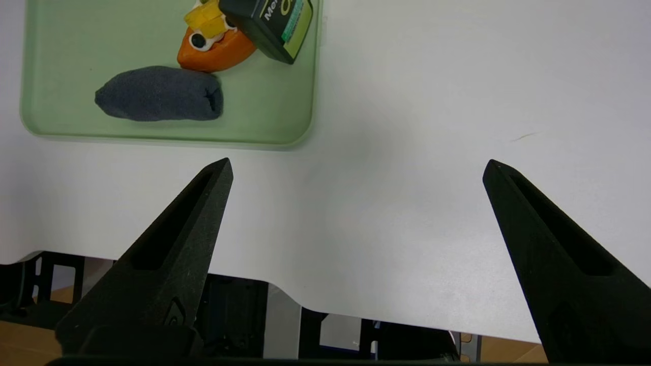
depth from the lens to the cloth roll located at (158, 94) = 328 millimetres.
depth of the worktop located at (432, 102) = 321 millimetres.
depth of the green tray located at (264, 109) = 355 millimetres.
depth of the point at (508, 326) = 304 millimetres.
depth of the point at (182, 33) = 376 millimetres.
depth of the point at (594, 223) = 291 millimetres.
